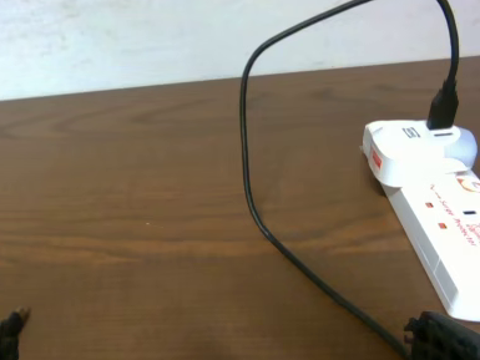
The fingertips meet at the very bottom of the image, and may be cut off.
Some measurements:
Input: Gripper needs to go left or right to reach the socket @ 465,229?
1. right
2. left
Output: 1
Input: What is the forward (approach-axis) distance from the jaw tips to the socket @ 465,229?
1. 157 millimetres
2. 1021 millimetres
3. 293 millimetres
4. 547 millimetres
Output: 1
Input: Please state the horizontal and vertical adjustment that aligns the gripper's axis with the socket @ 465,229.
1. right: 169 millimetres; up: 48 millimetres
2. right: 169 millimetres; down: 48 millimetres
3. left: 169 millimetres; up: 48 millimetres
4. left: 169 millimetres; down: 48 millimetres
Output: 2
